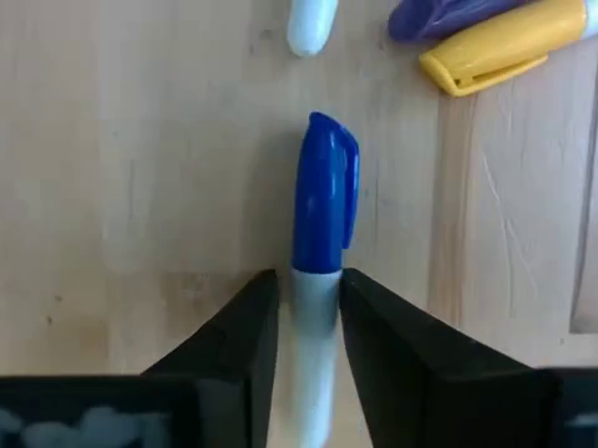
Q1. Let me know the depth of point (552, 243). Measure in cm. No need to be exact. Spell it out.
A1. twelve centimetres

Q2. Which has the larger depth value, point (203, 357) or point (395, 239)?
A2. point (395, 239)

Q3. Range to the blue-capped white marker at (325, 187)? Measure in cm. No need to be exact. Spell it out.
A3. nine centimetres

Q4. Where along the depth axis is point (295, 80), counting from the camera? Measure in cm. No need to be exact. Spell it out.
A4. ten centimetres

Q5. Camera distance of point (222, 186)? Measure in cm. No need to be exact. Spell it out.
A5. ten centimetres

